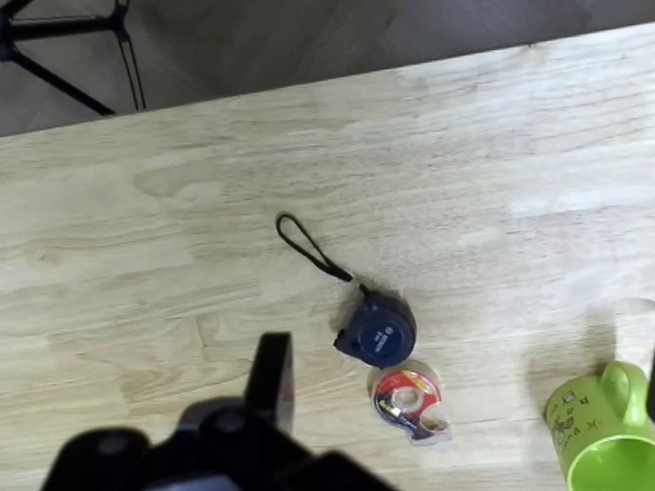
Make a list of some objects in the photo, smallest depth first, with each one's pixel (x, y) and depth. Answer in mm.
- dark blue tape measure: [380, 332], 579 mm
- red tape dispenser: [407, 396], 625 mm

